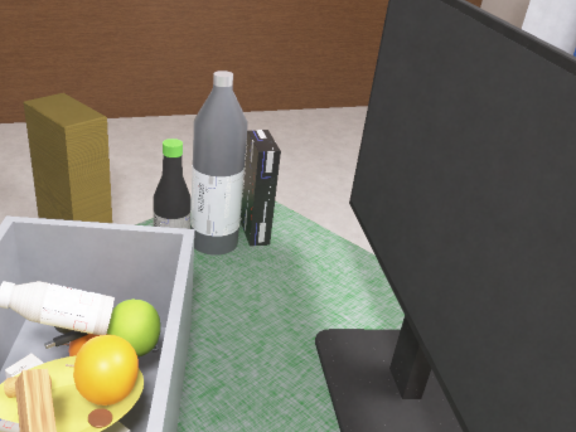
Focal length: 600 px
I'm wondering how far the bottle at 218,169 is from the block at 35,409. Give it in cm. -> 52.3 centimetres.
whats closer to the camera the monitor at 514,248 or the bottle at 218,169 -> The monitor.
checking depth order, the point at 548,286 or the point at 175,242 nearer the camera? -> The point at 548,286.
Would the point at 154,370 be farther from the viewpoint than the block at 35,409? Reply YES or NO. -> YES.
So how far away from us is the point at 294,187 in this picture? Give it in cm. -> 297.8 centimetres.
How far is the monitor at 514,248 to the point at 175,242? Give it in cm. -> 42.0 centimetres.
